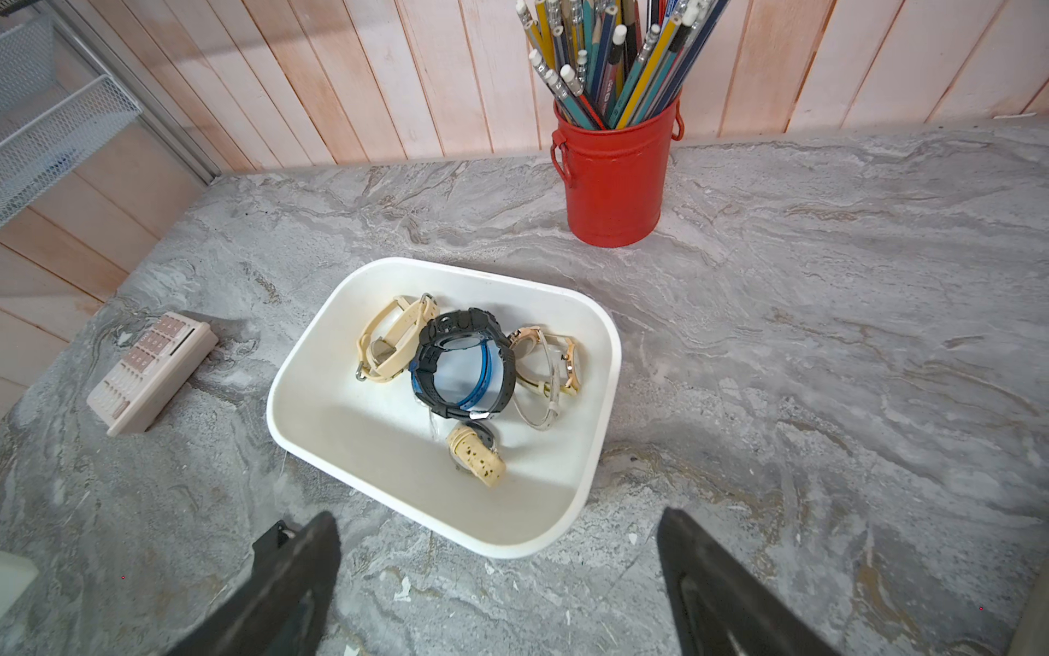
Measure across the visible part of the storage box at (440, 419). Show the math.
Real size ≈ 17.0 cm
Endpoints: (394, 509), (514, 278)
Size in pixels = √((514 - 394)² + (509 - 278)²) = 260 px
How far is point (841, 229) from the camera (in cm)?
31.4
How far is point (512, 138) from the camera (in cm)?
50.2
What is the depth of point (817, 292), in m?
0.29
